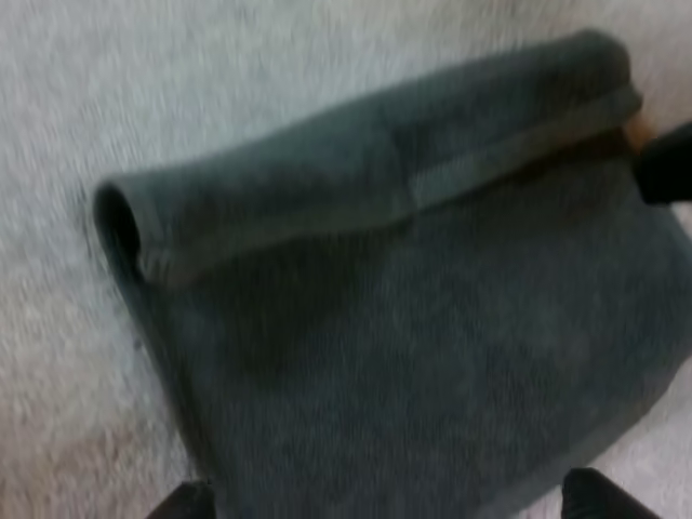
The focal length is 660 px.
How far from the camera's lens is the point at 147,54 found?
0.284 meters

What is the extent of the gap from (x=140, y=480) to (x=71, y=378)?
0.154ft

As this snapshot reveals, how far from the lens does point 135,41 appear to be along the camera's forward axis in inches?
11.14

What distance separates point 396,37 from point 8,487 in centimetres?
25.6

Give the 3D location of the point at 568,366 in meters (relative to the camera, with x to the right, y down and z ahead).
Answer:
(0.103, 0.047, 0.328)

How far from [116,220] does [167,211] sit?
0.027 meters

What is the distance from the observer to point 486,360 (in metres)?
0.312

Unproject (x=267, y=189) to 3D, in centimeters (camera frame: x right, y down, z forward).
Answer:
(-3.9, -3.4, 27.7)

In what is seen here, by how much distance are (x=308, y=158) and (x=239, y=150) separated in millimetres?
30

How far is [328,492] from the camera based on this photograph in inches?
10.87

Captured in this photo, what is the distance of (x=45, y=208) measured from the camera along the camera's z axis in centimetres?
26.0

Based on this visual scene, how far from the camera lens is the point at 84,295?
10.22 inches

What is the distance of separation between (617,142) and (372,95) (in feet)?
0.469

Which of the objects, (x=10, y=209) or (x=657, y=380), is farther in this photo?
(x=657, y=380)

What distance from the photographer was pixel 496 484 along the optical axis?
0.998 feet

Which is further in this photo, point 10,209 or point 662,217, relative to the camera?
point 662,217

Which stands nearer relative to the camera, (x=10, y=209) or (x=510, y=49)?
(x=10, y=209)

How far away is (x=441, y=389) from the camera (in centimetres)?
30.2

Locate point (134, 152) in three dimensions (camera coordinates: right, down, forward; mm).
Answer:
(-93, -49, 275)

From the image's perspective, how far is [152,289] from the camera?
0.872ft

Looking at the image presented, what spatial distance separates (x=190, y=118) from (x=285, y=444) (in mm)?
144
